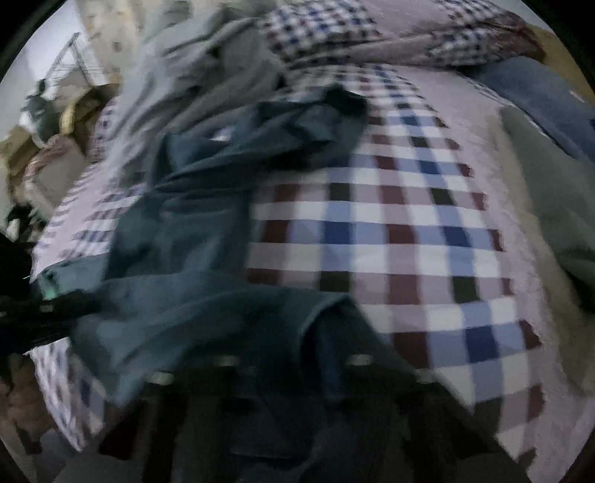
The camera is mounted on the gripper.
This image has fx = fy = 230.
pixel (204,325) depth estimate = 10.3 cm
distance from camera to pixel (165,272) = 14.0 cm
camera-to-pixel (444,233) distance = 15.4 cm
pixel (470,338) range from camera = 10.0 cm
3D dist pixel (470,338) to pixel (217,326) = 14.4 cm
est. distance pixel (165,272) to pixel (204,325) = 6.2 cm
